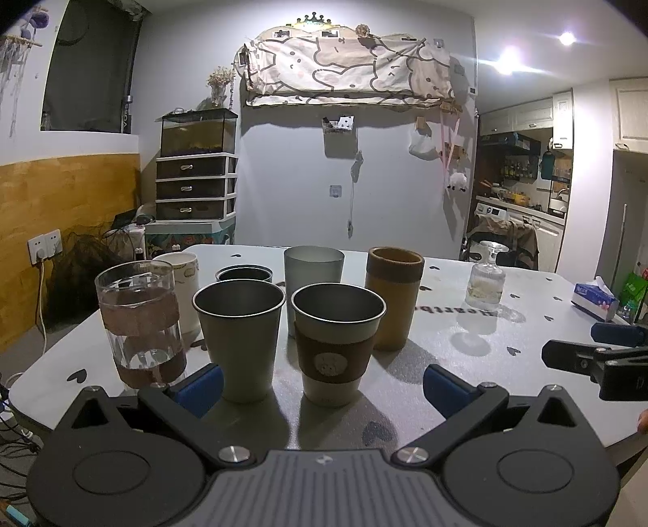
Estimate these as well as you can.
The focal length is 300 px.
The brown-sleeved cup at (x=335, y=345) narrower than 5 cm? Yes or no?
no
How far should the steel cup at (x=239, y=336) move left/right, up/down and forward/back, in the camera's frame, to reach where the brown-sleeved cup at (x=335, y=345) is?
7.9 cm to the right, then 0.7 cm down, then 0.7 cm forward
